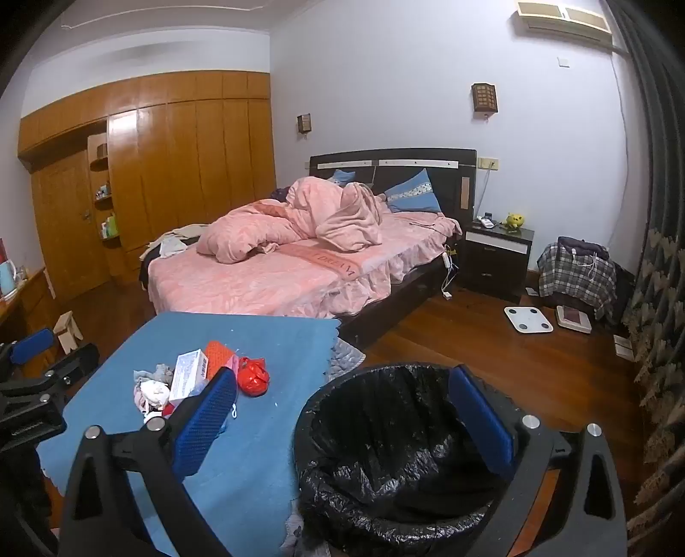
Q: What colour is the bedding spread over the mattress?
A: It is pink.
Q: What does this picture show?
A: It shows a bedroom with an unmade bed and wooden wardrobes, seen from a robot with grippers in front of a blue-covered surface holding a small pile of items and a container lined with a black bag.
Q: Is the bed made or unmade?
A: The bed is unmade, with the quilt bunched up on top.
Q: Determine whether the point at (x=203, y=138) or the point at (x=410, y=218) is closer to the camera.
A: The point at (x=410, y=218).
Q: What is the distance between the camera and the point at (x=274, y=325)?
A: 0.626 m.
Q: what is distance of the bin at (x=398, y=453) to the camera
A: 0.424 m.
